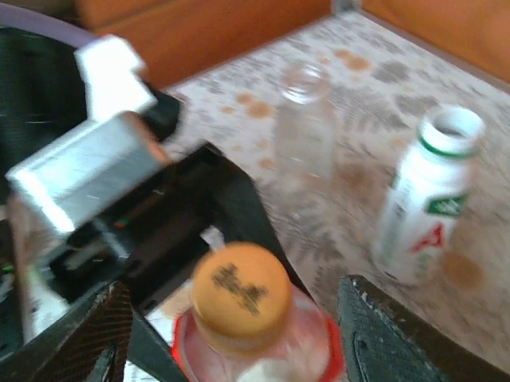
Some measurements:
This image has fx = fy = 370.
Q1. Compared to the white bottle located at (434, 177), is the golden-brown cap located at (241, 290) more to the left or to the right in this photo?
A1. left

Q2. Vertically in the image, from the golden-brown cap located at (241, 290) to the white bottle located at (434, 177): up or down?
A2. up

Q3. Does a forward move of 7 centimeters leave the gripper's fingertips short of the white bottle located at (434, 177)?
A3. yes

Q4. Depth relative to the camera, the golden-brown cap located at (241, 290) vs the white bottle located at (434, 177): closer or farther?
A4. closer

